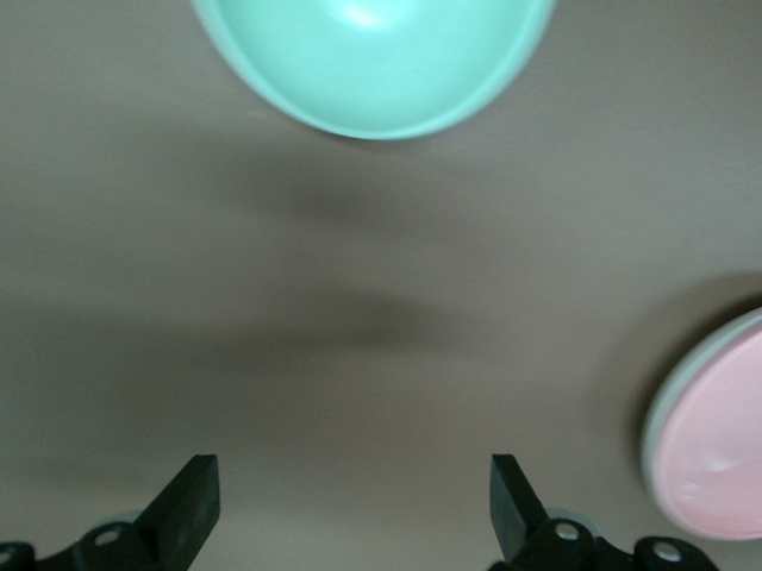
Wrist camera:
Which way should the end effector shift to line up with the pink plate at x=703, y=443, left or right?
right

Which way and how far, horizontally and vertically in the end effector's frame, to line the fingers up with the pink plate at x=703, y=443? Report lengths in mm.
right by 233 mm, then down by 58 mm

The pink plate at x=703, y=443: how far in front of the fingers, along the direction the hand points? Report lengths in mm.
152 mm

